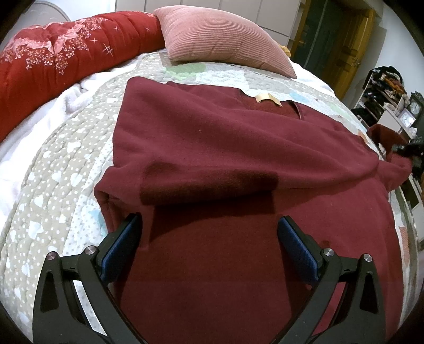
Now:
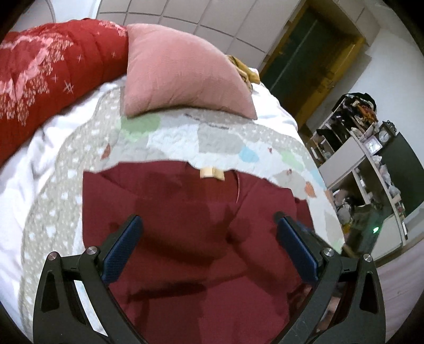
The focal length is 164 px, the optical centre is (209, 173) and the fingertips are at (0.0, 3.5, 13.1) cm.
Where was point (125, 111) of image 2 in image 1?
[169, 58]
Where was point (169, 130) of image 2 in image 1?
[216, 73]
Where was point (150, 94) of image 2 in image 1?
[193, 41]
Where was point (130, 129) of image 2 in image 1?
[176, 71]
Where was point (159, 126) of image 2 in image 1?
[205, 69]
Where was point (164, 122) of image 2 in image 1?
[209, 67]
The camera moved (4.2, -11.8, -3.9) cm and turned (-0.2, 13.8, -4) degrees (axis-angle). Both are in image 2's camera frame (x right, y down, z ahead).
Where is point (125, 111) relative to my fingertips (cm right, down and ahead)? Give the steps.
Same point in image 1: (169, 58)
Lens distortion: too large to triangulate
Depth ≈ 27.0 cm
Right of the camera ≈ -16.3 cm
Down from the camera ≈ -12.0 cm
From the fingertips = (right, down, depth) - fingertips = (-16.3, -12.0, 27.0) - (0.0, 3.5, 13.1) = (-16.3, -15.5, 13.9) cm
Would closing now pinch that exact spot? no
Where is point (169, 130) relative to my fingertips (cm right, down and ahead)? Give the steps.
Same point in image 1: (216, 73)
Lens distortion: too large to triangulate
Depth ≈ 32.1 cm
Right of the camera ≈ -8.2 cm
Down from the camera ≈ -8.7 cm
From the fingertips = (right, down, depth) - fingertips = (-8.2, -8.7, 32.1) - (0.0, 3.5, 13.1) = (-8.2, -12.2, 19.0) cm
Would closing now pinch that exact spot? no
